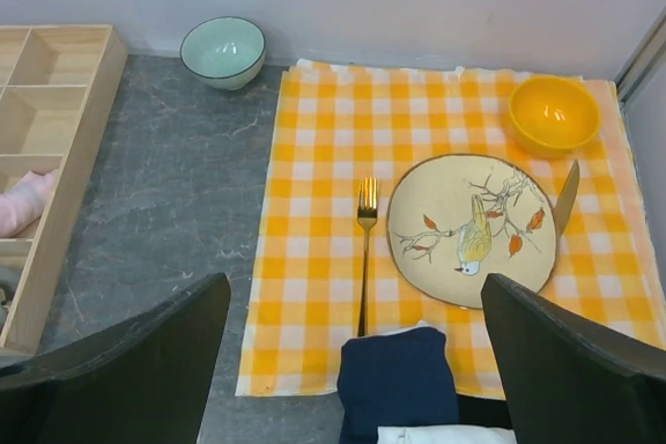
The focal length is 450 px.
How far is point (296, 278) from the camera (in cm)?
50.7
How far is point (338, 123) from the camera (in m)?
0.60
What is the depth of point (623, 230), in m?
0.53
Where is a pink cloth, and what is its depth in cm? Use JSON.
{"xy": [22, 202], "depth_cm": 51.3}
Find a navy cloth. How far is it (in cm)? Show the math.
Location: (394, 382)
Edge pixels: (344, 409), (457, 415)
Apparent size = sqrt((457 - 344)**2 + (415 - 409)**2) = 113 px
True size ~ 10.6 cm
Distance from the camera = focal length * true size / apparent size = 450 * 10.6 / 113 = 42.2 cm
